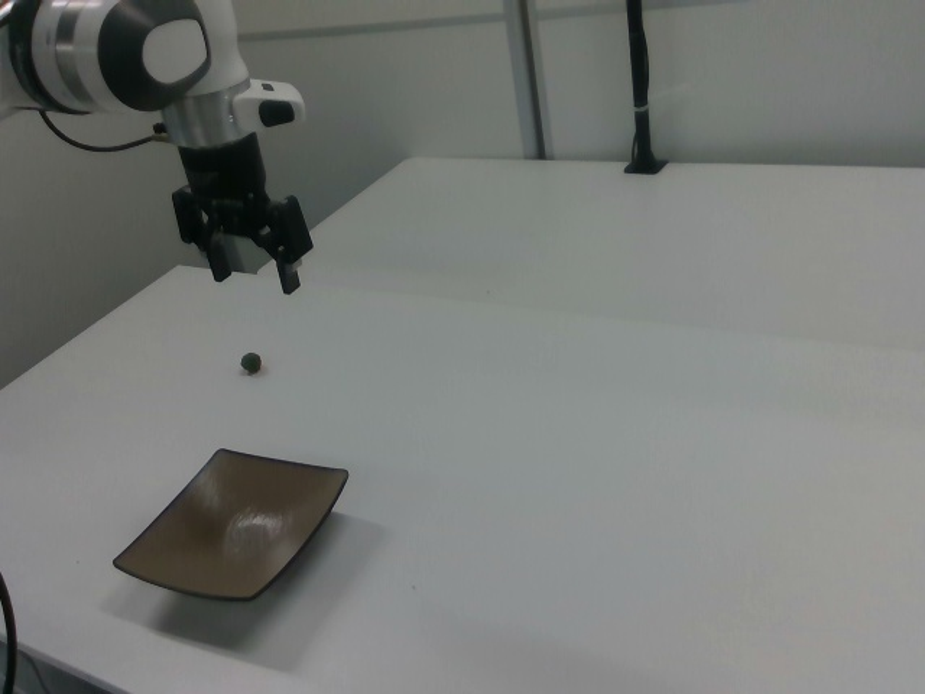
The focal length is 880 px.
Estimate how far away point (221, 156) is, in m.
0.826
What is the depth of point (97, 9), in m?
0.683
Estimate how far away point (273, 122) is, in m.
0.830
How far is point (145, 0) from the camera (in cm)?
69.9
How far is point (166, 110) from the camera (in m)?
0.802
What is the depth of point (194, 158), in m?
0.828
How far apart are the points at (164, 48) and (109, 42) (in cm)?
4.3
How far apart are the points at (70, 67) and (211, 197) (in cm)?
18.5
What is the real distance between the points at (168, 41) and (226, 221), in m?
0.223
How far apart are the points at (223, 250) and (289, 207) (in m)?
0.130
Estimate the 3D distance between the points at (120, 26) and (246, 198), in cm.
21.8
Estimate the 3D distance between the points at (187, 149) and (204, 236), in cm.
10.0
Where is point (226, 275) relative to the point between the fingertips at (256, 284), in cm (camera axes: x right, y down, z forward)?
-3.8, -1.1, 1.8
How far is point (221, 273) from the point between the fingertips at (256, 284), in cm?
4.4
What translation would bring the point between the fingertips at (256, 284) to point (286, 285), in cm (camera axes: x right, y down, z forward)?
3.9, 0.4, -3.3
